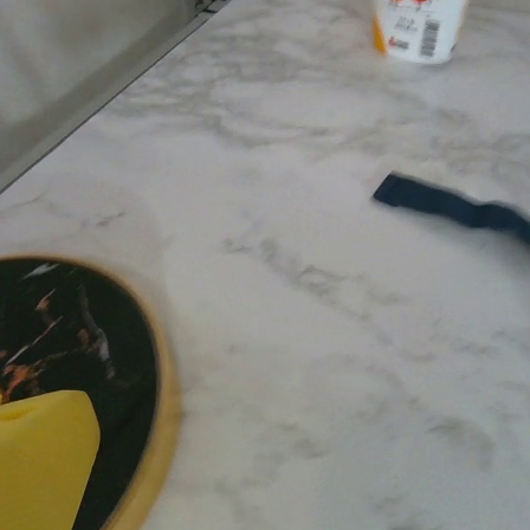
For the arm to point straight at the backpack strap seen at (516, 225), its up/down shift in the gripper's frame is 0.8 inches down.
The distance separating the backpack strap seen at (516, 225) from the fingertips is 7.1 inches.
